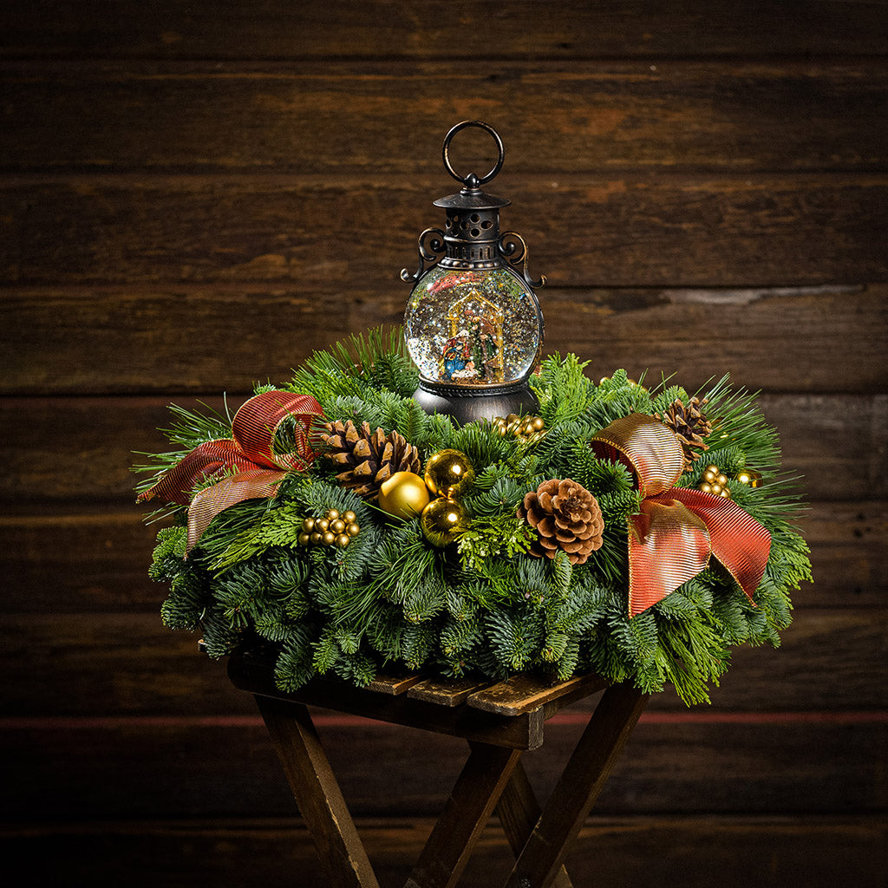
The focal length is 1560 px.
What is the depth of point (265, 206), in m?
1.774
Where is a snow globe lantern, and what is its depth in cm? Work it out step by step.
Position in the image: (473, 304)
Endpoints: (467, 120), (475, 419)
Size in pixels = √((475 - 467)² + (419 - 120)²) = 299 px
Real size ≈ 26.1 cm
Depth = focal length · real size / size in pixels = 1560 · 26.1 / 299 = 136.2 cm
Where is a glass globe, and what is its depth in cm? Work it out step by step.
Position in the image: (473, 327)
Endpoints: (404, 316), (539, 337)
Size in pixels = √((539 - 404)² + (337 - 316)²) = 137 px
Real size ≈ 12.0 cm
Depth = focal length · real size / size in pixels = 1560 · 12.0 / 137 = 136.6 cm
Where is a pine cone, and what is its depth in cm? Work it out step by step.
Position in the image: (368, 455)
Endpoints: (322, 440), (418, 470)
Size in pixels = √((418 - 322)² + (470 - 440)²) = 101 px
Real size ≈ 8.1 cm
Depth = focal length · real size / size in pixels = 1560 · 8.1 / 101 = 125.1 cm
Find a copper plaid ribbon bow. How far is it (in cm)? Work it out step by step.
Position in the image: (676, 518)
Endpoints: (613, 421), (753, 603)
Size in pixels = √((753 - 613)² + (603 - 421)²) = 230 px
Real size ≈ 17.8 cm
Depth = focal length · real size / size in pixels = 1560 · 17.8 / 230 = 120.7 cm
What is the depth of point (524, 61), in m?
1.764
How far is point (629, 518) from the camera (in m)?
1.211
